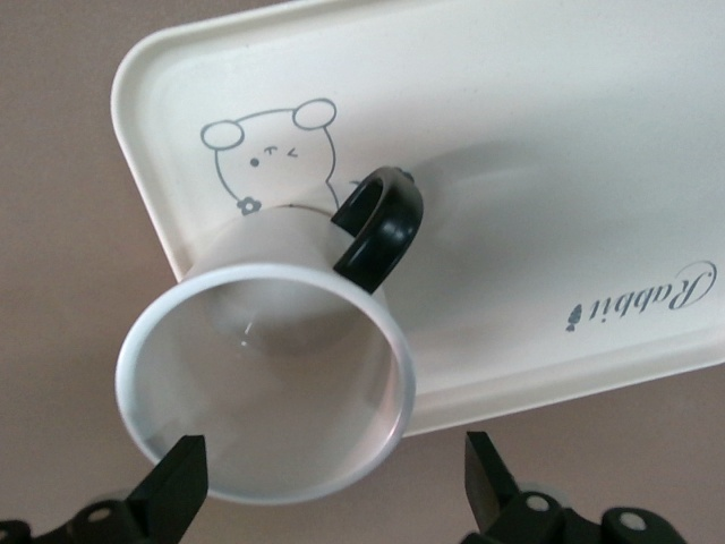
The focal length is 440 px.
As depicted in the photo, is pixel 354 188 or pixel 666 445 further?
pixel 666 445

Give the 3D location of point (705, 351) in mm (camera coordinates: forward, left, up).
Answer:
(257, -201, -44)

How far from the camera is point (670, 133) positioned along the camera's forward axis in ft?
0.684

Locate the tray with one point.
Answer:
(544, 170)

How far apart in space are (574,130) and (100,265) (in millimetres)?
235

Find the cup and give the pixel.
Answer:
(266,380)

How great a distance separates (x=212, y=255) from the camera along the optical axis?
0.157 meters

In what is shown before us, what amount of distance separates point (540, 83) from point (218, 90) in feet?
0.464

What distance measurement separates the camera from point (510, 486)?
11.5 centimetres

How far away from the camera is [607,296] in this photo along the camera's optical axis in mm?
241

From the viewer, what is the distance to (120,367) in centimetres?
13.5

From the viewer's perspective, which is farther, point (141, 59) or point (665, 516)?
point (665, 516)

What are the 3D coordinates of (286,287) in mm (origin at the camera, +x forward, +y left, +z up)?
(220, 40, -5)

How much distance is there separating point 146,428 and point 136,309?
91 mm

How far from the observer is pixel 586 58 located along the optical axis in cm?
19.3

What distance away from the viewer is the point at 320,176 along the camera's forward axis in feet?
0.665

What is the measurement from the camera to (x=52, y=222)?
20.1cm

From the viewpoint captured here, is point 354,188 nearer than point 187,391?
No

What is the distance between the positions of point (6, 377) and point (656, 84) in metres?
0.353
